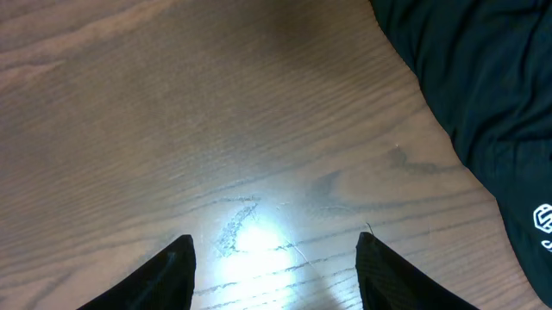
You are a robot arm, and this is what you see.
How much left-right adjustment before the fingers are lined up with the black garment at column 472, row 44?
16 centimeters to the right

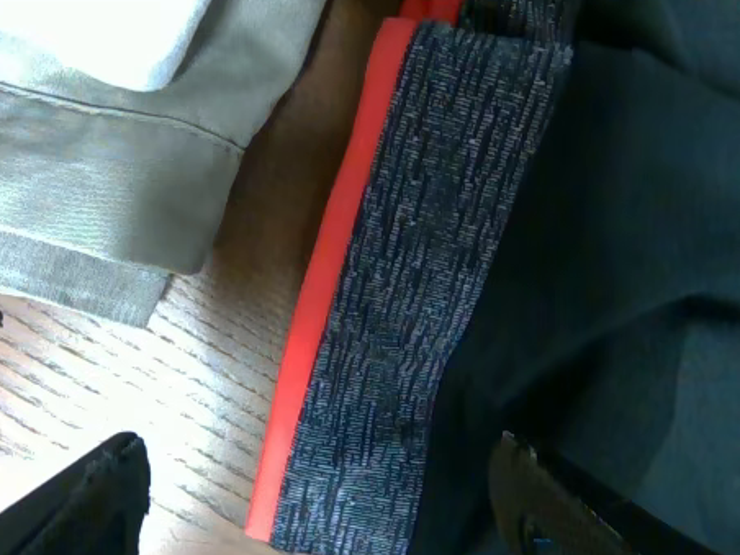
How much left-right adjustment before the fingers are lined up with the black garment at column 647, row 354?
11 centimeters to the right

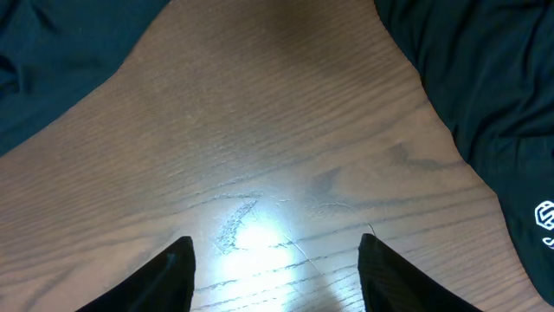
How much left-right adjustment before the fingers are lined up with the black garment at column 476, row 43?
16 centimeters to the right

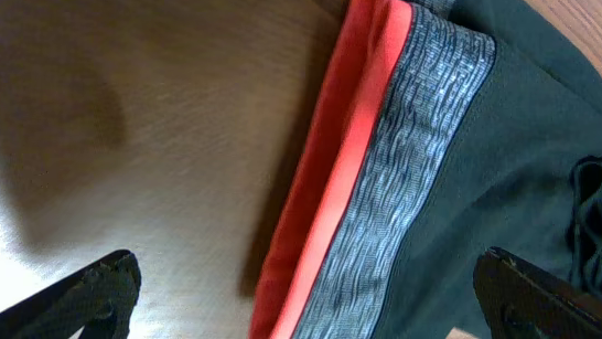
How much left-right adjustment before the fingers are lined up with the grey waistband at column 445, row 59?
5 centimeters to the right

